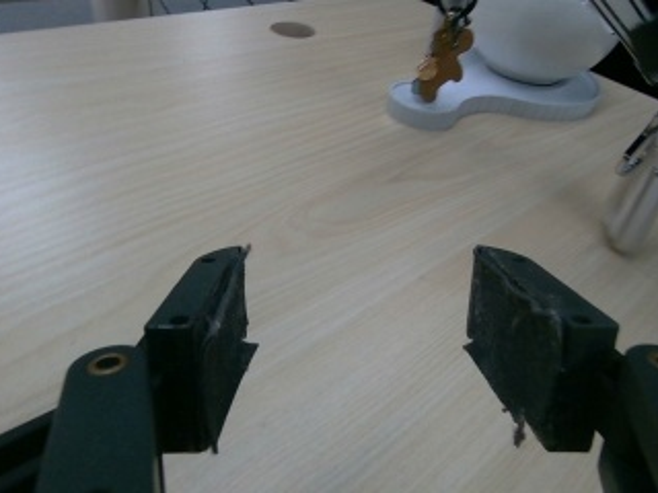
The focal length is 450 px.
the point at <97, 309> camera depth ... 193 millimeters
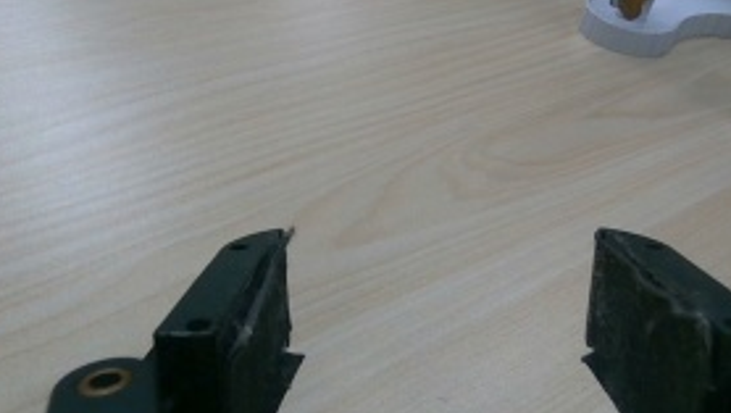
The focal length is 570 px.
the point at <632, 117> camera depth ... 290 millimeters
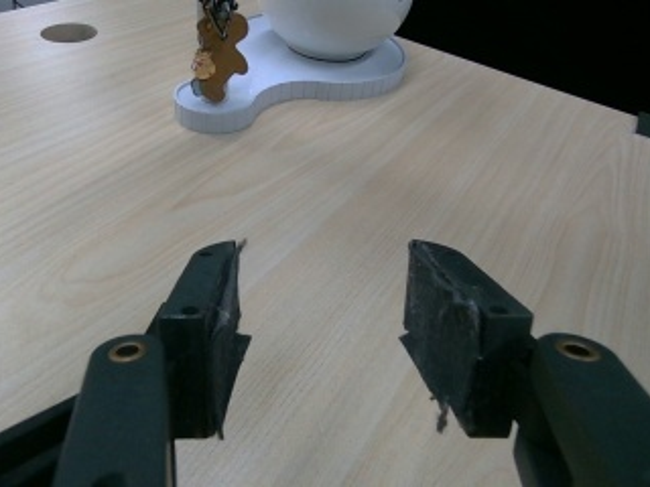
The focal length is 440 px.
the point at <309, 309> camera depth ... 207 millimeters
